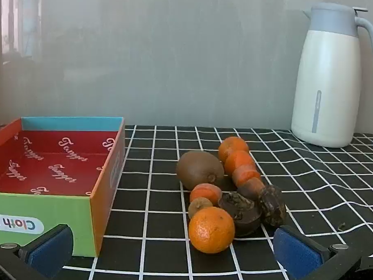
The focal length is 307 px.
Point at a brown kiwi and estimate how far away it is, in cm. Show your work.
Pixel: (199, 170)
Endpoints: (176, 174), (219, 161)
Size in the image = √((219 − 176)² + (174 − 161)²) = 45 px
Real size ≈ 5.3 cm
Depth = focal length × real size ÷ size in the image = 307 × 5.3 ÷ 45 = 36.2 cm
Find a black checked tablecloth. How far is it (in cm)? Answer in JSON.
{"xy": [359, 199], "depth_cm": 34.5}
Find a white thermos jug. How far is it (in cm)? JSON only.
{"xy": [326, 84], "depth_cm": 48.9}
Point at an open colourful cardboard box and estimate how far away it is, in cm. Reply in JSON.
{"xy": [18, 219], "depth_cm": 22.1}
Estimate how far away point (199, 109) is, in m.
0.632
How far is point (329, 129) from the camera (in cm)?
50.8
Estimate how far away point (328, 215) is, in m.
0.311
